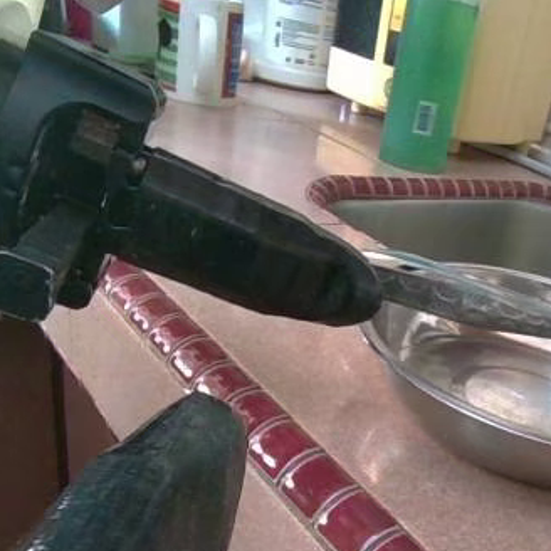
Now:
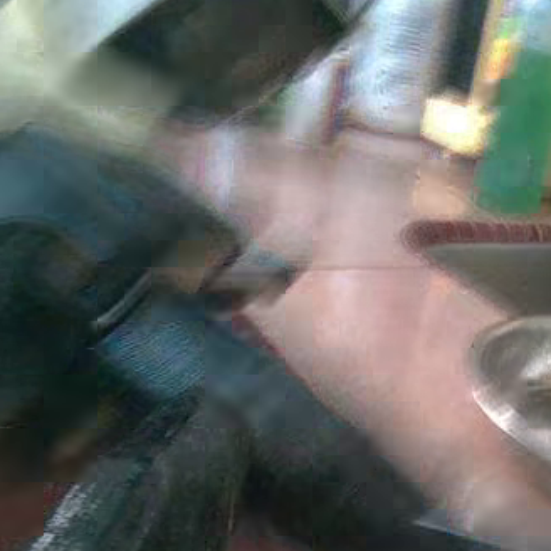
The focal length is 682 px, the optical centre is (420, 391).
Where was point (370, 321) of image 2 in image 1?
hidden
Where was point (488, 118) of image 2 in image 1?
[393, 70]
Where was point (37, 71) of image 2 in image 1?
out of view
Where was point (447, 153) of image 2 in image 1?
[355, 107]
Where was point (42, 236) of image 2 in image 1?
moved
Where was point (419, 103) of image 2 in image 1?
[322, 55]
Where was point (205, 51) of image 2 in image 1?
out of view
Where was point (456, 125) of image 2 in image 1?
[361, 77]
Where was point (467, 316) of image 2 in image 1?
hidden
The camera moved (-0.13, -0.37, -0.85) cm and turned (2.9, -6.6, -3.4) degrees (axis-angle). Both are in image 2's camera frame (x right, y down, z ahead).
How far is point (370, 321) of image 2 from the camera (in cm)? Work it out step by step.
Match in image 1: hidden, so can't triangulate
Depth by eye: about 34.1 cm
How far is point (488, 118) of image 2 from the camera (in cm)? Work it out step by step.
Match in image 1: (393, 70)
Lens distortion: small
Corrected for the turn = (393, 70) rotated by (-2.9, 6.6, 3.4) degrees = (489, 111)
Parallax in y = 111 - 118 = -7 px, too small to triangulate
Depth by eye: about 70.0 cm
